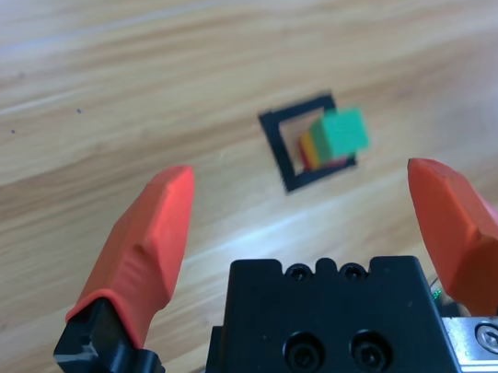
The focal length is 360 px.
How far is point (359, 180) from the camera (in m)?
0.458
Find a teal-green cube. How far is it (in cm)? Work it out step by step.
Position in the image: (340, 134)
Edge pixels: (313, 141), (365, 125)
Span in pixels = √((365 - 313)² + (141 - 125)²) = 54 px
Real span ≈ 5.6 cm
Depth = focal length × real span / span in pixels = 360 × 5.6 / 54 = 37.3 cm
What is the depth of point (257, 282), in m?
0.076
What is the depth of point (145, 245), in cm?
9.3
